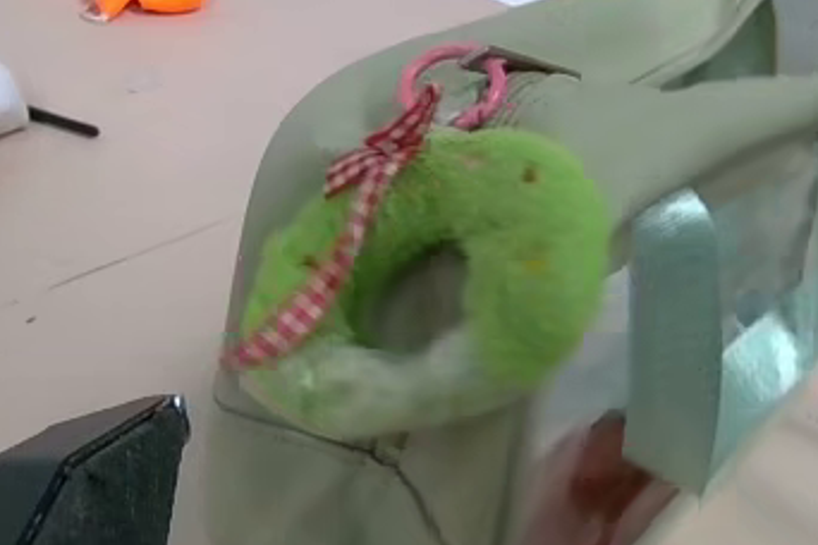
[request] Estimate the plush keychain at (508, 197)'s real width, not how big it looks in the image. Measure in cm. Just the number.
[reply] 7.2
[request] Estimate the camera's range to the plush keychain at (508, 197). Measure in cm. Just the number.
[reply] 16.9
